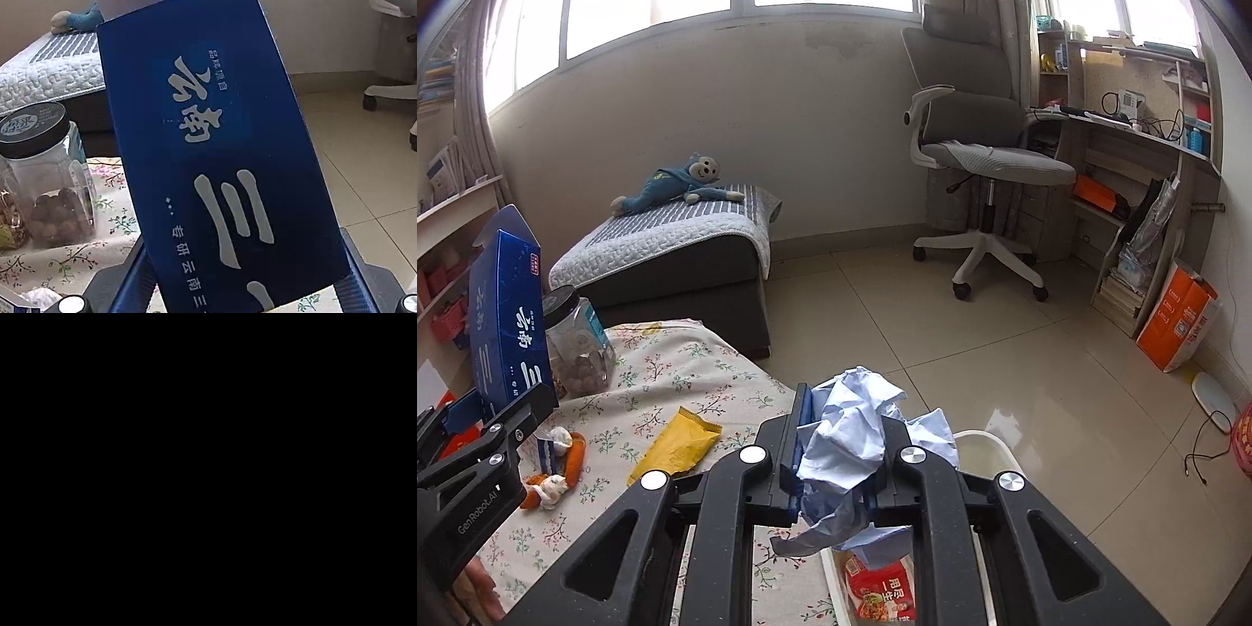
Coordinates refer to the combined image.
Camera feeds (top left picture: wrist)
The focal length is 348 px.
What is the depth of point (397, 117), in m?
1.268
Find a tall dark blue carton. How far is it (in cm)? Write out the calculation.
Pixel: (218, 145)
Edge pixels: (128, 184), (306, 127)
Apparent span = sqrt((306 - 128)^2 + (184 - 127)^2) = 187 px
True span: about 5.3 cm
Distance from the camera = focal length * true span / apparent span = 348 * 5.3 / 187 = 9.9 cm
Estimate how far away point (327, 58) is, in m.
1.396
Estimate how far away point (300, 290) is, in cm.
9.1
